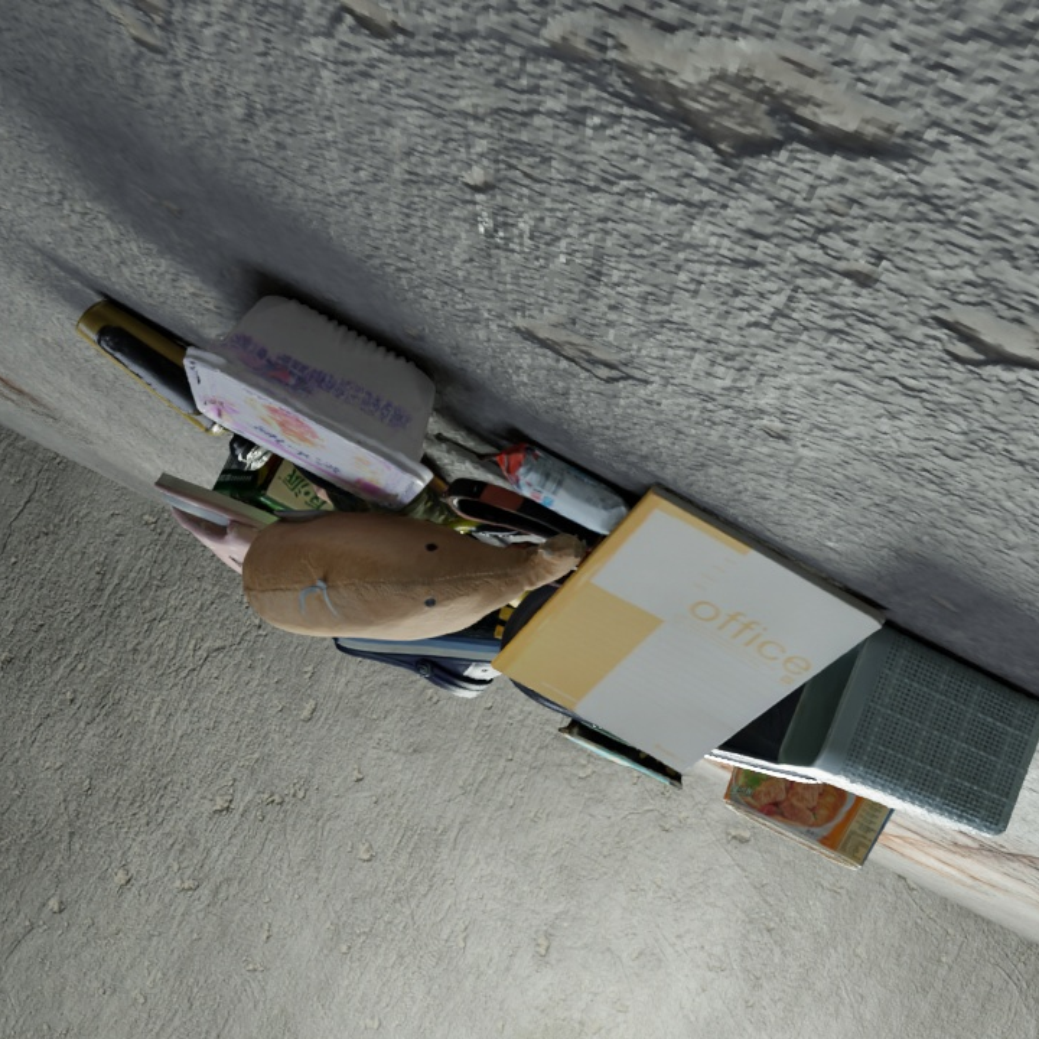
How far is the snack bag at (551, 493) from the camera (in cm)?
73.0
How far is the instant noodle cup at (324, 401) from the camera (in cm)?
72.8
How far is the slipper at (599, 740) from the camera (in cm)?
86.7
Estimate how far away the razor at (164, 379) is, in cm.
94.5
